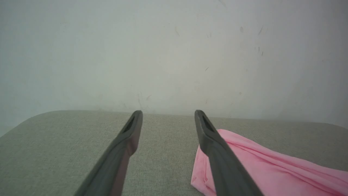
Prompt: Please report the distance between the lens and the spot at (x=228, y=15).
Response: About 38.4 centimeters from the camera.

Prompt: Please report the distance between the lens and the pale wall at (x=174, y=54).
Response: About 43.5 centimeters from the camera.

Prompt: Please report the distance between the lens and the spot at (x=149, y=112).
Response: About 53.8 centimeters from the camera.

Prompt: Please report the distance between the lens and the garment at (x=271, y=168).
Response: About 21.9 centimeters from the camera.

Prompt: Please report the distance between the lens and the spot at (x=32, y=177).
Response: About 19.4 centimeters from the camera.

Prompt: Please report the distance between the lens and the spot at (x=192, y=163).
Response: About 23.7 centimeters from the camera.

